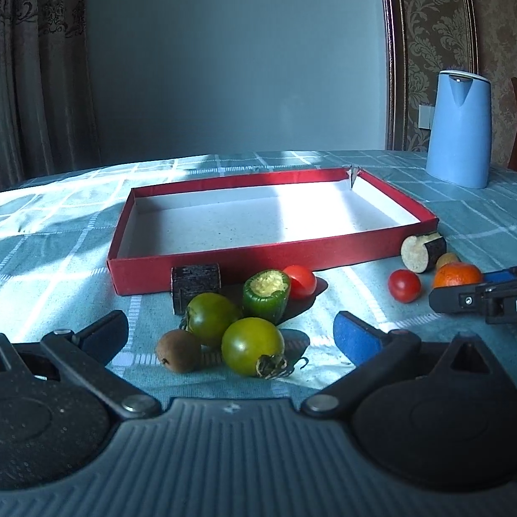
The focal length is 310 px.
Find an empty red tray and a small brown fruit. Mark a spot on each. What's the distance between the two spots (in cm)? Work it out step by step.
Empty red tray: pixel (282, 252), depth ~ 24.5 cm
Small brown fruit: pixel (178, 350), depth ~ 16.4 cm
Offset across the image ~ 8.6 cm
Depth offset = 24.5 - 16.4 = 8.1 cm
Distance = sqrt(offset across the image**2 + depth offset**2) = sqrt(8.6**2 + 8.1**2) = 11.8 cm
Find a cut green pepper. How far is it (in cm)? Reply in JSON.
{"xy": [266, 294], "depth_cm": 20.2}
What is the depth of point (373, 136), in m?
1.096
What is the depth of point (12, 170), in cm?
78.4
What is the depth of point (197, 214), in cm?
38.1
